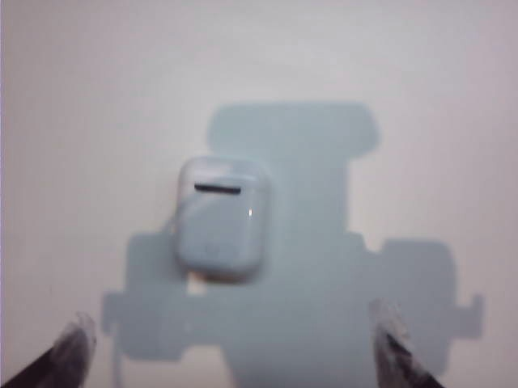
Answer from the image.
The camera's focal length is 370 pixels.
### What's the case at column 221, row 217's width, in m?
Just about 0.046 m.

